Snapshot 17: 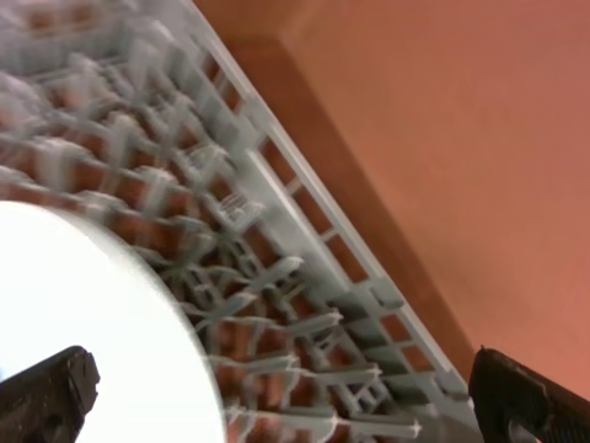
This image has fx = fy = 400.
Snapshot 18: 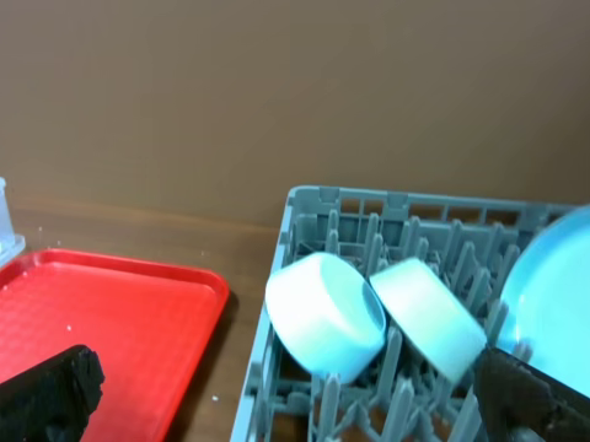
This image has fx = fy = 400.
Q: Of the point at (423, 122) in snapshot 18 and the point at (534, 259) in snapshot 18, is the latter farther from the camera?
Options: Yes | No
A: No
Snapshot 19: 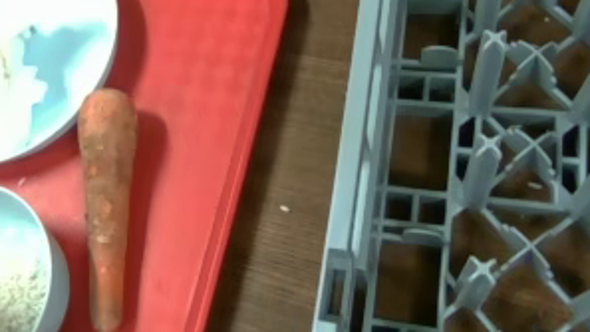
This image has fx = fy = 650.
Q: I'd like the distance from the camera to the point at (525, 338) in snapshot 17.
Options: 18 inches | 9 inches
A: 18 inches
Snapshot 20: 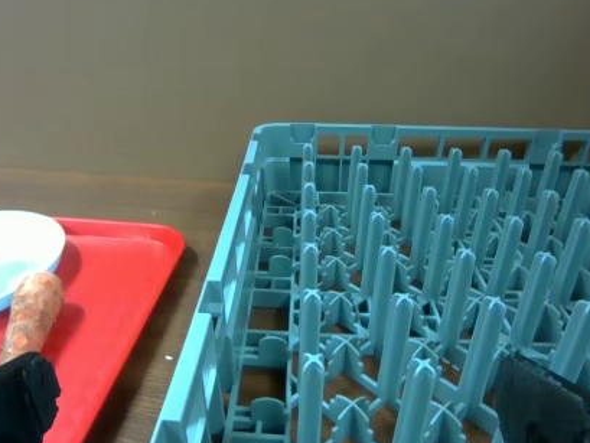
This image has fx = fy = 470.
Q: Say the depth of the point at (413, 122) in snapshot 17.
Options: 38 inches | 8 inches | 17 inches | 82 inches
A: 17 inches
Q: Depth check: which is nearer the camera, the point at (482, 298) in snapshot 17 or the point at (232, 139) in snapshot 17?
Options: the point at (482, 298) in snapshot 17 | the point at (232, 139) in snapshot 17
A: the point at (232, 139) in snapshot 17
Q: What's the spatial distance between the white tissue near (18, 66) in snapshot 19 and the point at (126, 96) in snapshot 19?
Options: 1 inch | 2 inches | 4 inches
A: 4 inches
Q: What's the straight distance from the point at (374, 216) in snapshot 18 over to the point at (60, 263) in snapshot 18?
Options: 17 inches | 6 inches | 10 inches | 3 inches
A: 17 inches
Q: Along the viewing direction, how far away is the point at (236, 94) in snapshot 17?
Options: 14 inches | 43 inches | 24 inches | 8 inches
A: 14 inches
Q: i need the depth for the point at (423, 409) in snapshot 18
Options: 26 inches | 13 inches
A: 13 inches
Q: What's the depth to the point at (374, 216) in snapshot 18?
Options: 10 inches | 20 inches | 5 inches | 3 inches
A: 20 inches
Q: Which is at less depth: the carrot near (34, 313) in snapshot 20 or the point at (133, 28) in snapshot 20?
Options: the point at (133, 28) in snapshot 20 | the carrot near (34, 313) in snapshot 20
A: the carrot near (34, 313) in snapshot 20
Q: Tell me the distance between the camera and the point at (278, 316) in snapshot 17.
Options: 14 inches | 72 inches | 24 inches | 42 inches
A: 14 inches
